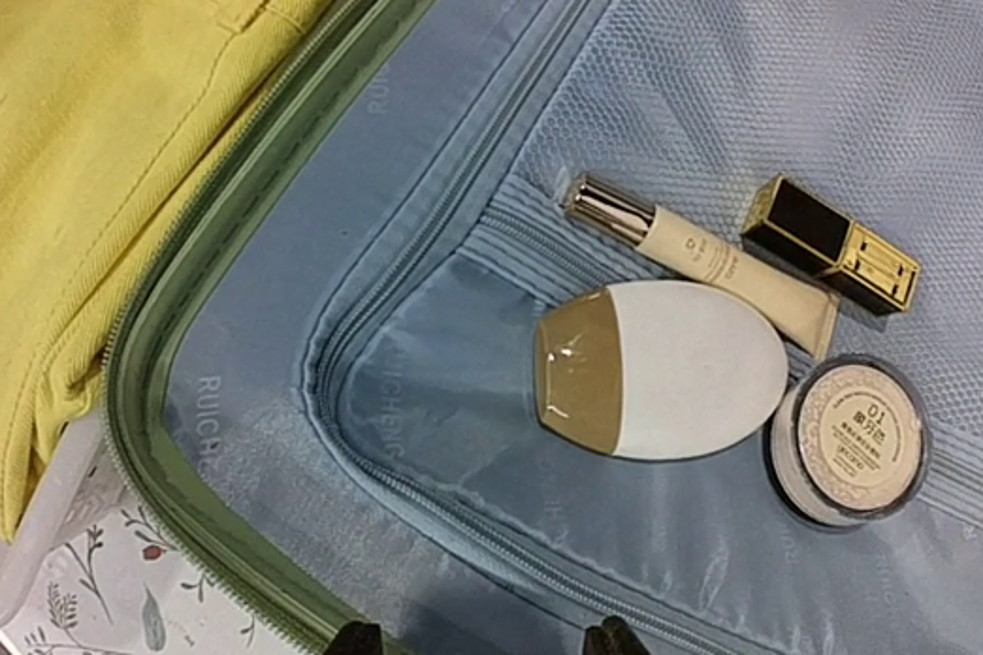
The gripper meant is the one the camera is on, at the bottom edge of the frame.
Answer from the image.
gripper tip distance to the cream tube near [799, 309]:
195 mm
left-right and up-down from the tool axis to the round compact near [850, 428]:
right 132 mm and down 32 mm
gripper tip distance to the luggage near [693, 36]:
245 mm
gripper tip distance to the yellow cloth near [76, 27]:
265 mm
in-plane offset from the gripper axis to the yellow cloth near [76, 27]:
left 164 mm and up 107 mm
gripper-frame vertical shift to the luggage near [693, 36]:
up 93 mm
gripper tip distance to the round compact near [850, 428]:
170 mm
